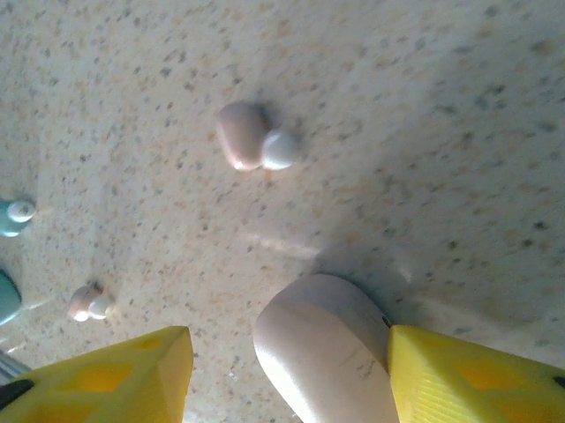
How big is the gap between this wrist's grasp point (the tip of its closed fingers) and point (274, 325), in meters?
0.006

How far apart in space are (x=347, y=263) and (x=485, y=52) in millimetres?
70

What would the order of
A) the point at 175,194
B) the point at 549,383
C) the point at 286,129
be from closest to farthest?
the point at 549,383 → the point at 286,129 → the point at 175,194

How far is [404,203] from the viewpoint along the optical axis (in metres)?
0.100

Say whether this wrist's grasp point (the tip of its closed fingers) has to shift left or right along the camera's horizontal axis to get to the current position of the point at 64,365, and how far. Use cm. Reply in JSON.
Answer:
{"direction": "left", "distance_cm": 4.5}

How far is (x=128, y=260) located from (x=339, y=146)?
0.408ft

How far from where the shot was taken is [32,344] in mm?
265

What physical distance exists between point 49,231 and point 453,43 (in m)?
0.220

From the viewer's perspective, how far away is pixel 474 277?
97 mm

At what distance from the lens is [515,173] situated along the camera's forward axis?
8.5cm

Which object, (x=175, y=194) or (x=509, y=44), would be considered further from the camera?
(x=175, y=194)

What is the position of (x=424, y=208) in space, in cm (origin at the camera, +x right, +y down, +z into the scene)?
(4.0, -0.2, 9.8)

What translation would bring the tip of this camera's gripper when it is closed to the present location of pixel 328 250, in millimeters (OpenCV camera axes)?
(14, -23, 24)

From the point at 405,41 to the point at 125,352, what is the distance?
100 mm

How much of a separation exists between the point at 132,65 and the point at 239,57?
50mm

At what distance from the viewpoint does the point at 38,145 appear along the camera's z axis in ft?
0.592

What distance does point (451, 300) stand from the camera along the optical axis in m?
0.102

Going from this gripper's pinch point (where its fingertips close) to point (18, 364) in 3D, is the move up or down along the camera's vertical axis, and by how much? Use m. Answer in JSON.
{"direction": "down", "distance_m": 0.094}

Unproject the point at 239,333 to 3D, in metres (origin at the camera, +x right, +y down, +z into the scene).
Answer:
(-0.019, 0.052, 0.150)

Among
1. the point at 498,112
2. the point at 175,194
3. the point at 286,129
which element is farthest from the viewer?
the point at 175,194

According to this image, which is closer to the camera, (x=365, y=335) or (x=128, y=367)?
(x=128, y=367)

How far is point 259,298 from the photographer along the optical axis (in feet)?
0.454

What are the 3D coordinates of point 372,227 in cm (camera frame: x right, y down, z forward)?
(2.8, 0.4, 10.7)

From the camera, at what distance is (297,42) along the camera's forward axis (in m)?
0.101

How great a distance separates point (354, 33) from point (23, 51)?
6.35 inches

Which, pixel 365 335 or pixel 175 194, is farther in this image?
pixel 175 194

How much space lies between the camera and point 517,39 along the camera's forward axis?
0.078 m
